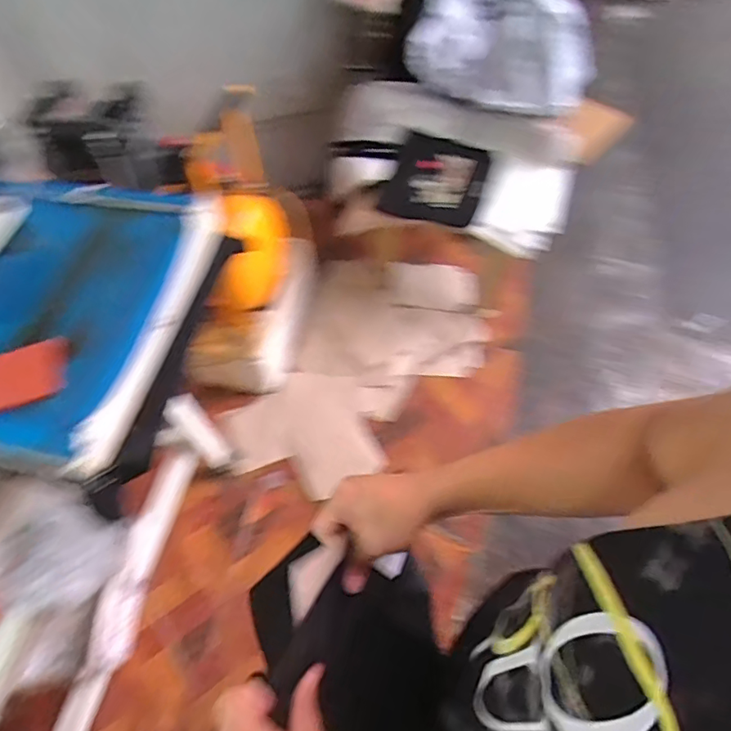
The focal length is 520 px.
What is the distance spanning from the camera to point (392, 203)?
138.6cm

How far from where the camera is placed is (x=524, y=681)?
305 mm

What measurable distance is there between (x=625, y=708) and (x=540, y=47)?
146.8 centimetres

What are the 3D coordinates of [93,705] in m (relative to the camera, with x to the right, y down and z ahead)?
(-0.535, 0.669, 1.027)

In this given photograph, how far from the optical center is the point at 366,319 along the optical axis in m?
1.64

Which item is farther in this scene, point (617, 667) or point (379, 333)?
point (379, 333)

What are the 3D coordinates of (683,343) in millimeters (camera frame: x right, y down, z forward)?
(1013, -72, 1660)

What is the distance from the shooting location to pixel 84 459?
1.873 feet

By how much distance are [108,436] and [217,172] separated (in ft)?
2.52

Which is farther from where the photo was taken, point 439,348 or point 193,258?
point 439,348

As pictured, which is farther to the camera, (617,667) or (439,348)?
(439,348)

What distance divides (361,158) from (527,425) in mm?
906

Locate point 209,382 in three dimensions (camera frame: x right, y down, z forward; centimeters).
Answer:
(-46.0, 5.0, 154.1)

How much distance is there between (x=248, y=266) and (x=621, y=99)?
62.48 inches

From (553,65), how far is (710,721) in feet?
4.96

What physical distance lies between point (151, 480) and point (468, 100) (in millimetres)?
1237

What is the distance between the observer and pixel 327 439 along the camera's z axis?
151.8cm

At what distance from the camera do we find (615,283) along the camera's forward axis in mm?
1777

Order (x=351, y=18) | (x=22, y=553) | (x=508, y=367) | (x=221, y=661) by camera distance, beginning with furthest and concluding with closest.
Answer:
(x=351, y=18) > (x=508, y=367) > (x=221, y=661) > (x=22, y=553)

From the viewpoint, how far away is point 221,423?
59.24 inches

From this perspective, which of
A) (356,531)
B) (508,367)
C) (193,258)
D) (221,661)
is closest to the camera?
(356,531)

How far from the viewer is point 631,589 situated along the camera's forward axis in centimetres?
24.7

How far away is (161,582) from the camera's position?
130.8 cm
